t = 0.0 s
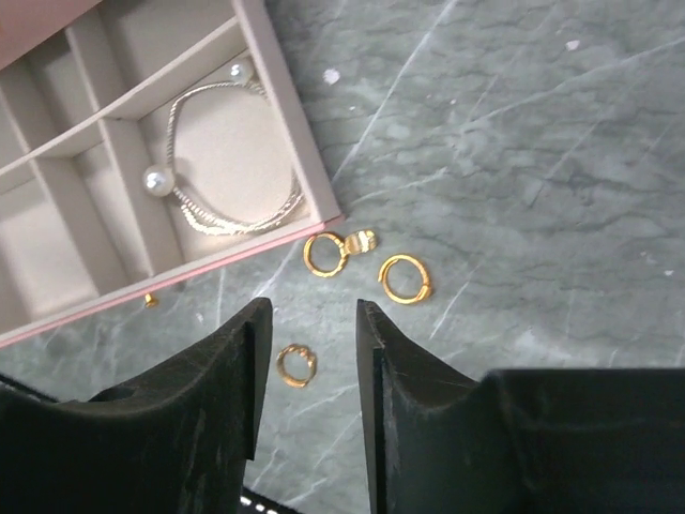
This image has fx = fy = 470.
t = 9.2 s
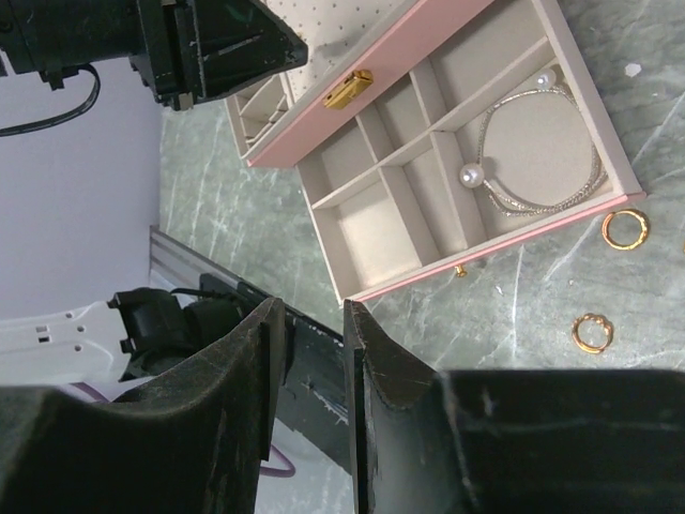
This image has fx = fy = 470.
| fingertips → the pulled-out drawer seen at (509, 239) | 15.5 cm |
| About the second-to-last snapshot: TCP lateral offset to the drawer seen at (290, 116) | 1.1 cm to the left |
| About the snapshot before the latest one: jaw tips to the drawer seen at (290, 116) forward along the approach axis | 8.4 cm |
